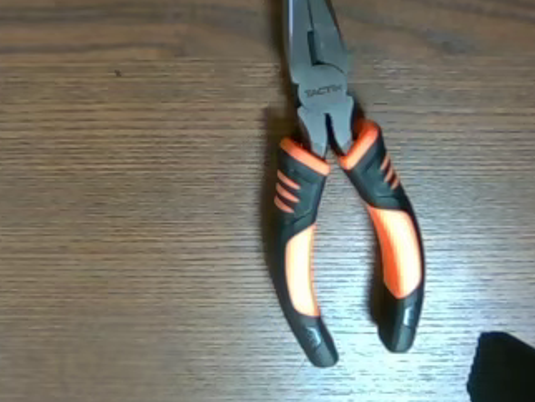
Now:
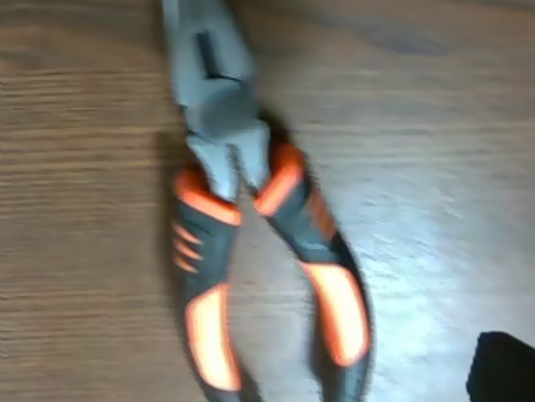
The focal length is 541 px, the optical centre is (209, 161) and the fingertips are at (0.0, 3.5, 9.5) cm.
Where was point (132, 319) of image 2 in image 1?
[232, 262]
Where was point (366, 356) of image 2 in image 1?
[420, 288]
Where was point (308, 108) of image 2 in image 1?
[378, 93]
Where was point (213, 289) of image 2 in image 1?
[305, 229]
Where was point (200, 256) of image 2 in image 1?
[298, 200]
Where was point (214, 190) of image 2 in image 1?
[311, 148]
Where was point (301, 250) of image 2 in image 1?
[373, 198]
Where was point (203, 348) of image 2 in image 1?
[293, 279]
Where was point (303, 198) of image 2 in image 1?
[377, 157]
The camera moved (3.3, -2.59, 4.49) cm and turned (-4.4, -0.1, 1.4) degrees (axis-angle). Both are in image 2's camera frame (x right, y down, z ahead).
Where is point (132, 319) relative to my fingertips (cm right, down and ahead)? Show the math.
In image 1: (232, 262)
Lens distortion: small
With the camera's turn undone = (232, 262) rotated by (4.4, 0.1, -1.4) degrees = (235, 219)
Parallax in x = 235 - 132 = 103 px
Pixels from centre = 235 - 209 = 26 px
Depth = (focal length · move right - pixels from centre · move ahead) / parallax = (541 · 3.3 - 26 · 4.49) / 103 = (1785.3 - 116.74) / 103 = 1668.56 / 103 = 16.2 cm
Right of the camera = (x - centre x) · depth / focal length = (132 - 209) · 16.2 / 541 = -2.3 cm
Down from the camera = (y - centre y) · depth / focal length = (319 - 161) · 16.2 / 541 = 4.7 cm
From the fingertips = (right, down, depth) - fingertips = (-2.3, 4.7, 16.2) - (0.0, 3.5, 9.5) = (-2.3, 1.2, 6.7) cm
Would closing now pinch that exact spot? no
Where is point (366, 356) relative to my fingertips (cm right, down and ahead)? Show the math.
In image 1: (420, 288)
Lens distortion: small
With the camera's turn undone = (420, 288) rotated by (4.4, 0.1, -1.4) degrees = (421, 240)
Parallax in y = 240 - 356 = -116 px
Pixels from centre = 240 - 161 = 79 px
Depth = (focal length · move down - pixels from centre · move ahead) / parallax = (541 · (-2.59) - 79 · 4.49) / (-116) = (-1401.19 - 354.71) / (-116) = -1755.9 / (-116) = 15.1 cm
Right of the camera = (x - centre x) · depth / focal length = (366 - 209) · 15.1 / 541 = 4.4 cm
Down from the camera = (y - centre y) · depth / focal length = (356 - 161) · 15.1 / 541 = 5.4 cm
From the fingertips = (right, down, depth) - fingertips = (4.4, 5.4, 15.1) - (0.0, 3.5, 9.5) = (4.4, 1.9, 5.6) cm
Would closing now pinch that exact spot? no
